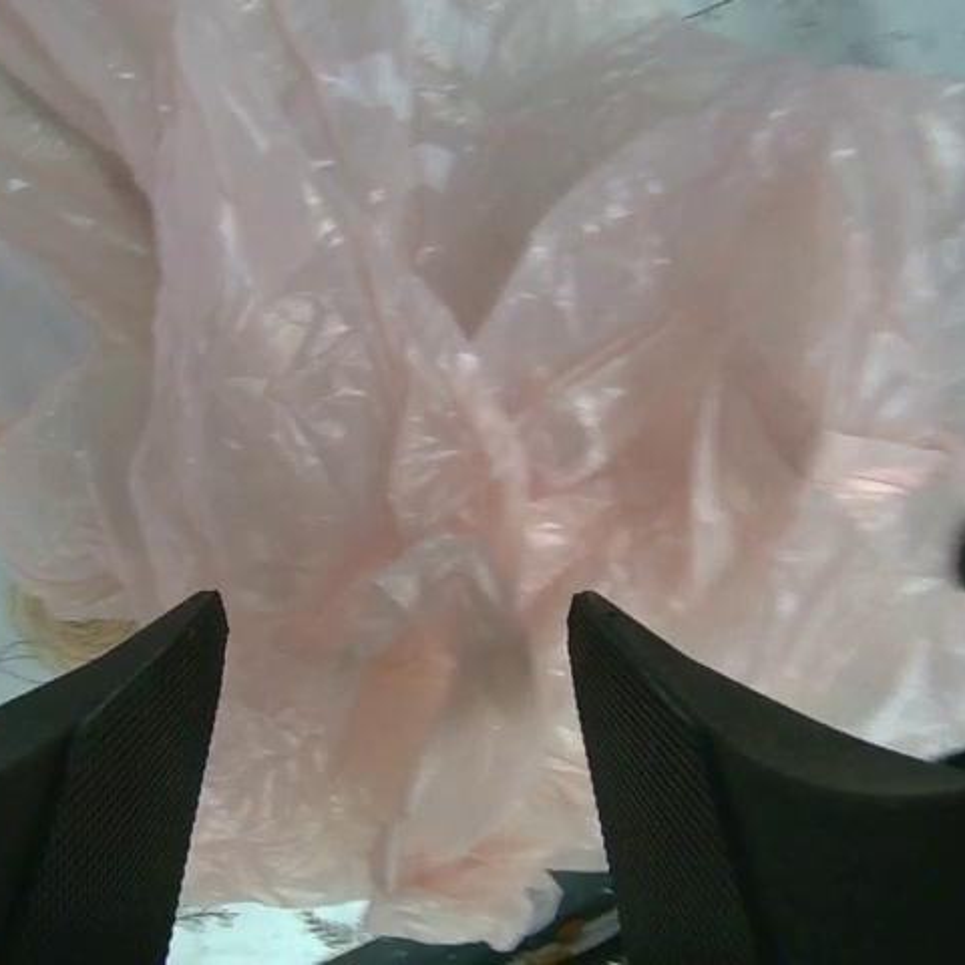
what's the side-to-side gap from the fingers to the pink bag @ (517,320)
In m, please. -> Right 0.022 m.
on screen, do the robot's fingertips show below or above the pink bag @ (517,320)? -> Below.
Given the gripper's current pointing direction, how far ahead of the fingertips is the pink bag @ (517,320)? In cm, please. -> 5.1 cm.
